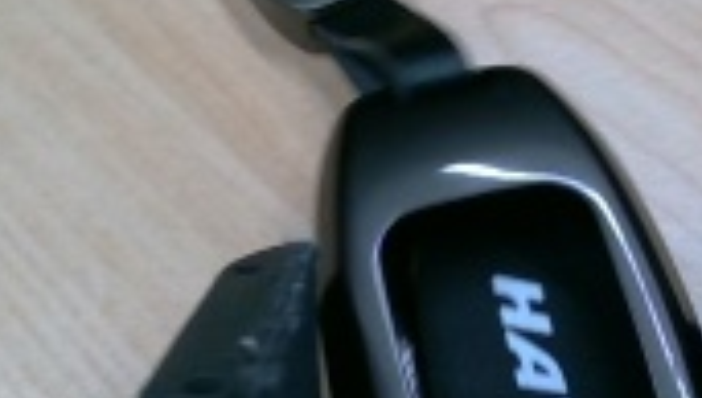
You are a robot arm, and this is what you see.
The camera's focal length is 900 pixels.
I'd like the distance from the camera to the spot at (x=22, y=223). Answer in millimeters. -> Around 133 mm.
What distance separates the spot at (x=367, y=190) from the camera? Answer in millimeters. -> Around 93 mm.
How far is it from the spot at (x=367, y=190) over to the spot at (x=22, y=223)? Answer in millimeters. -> Around 63 mm.
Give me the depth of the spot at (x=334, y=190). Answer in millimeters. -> Around 96 mm.
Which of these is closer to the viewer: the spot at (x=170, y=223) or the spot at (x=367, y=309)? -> The spot at (x=367, y=309).
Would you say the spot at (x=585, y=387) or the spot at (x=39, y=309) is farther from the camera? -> The spot at (x=39, y=309).
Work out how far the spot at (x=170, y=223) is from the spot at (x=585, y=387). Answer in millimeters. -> Around 69 mm.
